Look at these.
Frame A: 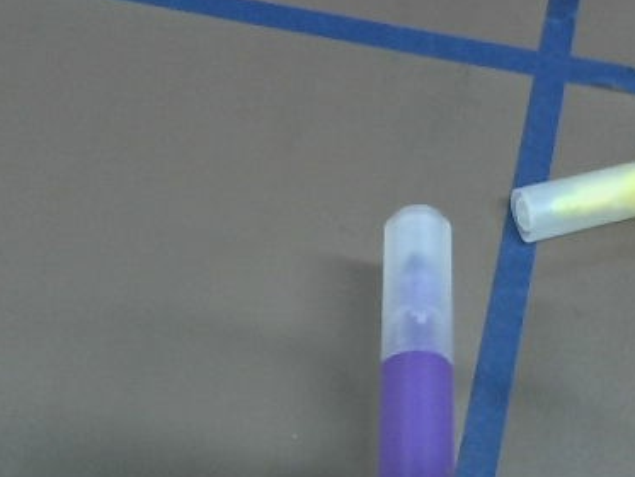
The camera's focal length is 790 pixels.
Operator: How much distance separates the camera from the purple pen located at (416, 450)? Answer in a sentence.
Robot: The camera is 154 mm from the purple pen located at (416, 450).
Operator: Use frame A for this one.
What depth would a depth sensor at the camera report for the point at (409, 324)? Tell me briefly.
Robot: Maybe 172 mm.
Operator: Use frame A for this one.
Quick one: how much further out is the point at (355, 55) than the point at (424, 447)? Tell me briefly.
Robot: Roughly 101 mm farther from the camera.
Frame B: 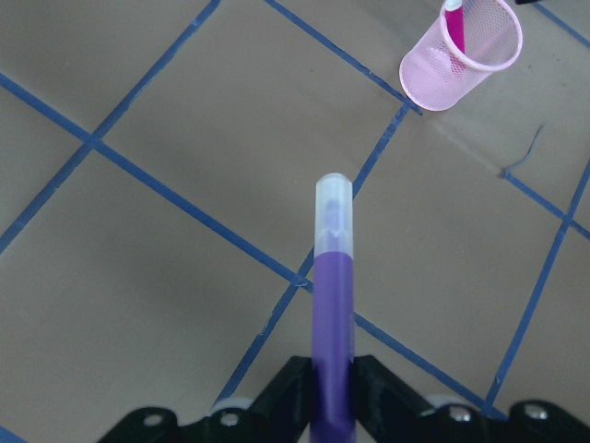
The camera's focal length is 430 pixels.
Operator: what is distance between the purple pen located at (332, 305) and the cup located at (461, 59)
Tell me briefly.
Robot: About 333 mm apart.
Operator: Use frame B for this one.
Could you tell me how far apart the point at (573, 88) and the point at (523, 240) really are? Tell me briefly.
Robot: About 228 mm.
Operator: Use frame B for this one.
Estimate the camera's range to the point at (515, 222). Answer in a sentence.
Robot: It's 494 mm away.
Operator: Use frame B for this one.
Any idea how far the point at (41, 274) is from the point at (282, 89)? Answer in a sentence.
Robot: They're about 295 mm apart.
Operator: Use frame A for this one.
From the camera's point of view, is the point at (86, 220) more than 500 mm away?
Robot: no
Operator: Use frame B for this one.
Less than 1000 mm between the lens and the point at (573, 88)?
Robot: yes
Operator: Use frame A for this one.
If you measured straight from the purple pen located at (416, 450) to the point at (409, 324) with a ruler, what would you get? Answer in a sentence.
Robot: I'd say 30 mm.
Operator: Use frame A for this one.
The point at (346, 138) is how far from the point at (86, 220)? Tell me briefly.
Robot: 80 mm or so.
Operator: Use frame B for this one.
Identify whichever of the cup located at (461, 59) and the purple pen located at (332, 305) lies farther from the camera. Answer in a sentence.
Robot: The cup is farther.
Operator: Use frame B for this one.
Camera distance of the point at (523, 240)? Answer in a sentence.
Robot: I'd estimate 491 mm.
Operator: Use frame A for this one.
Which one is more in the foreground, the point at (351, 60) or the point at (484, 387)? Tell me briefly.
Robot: The point at (484, 387), I think.
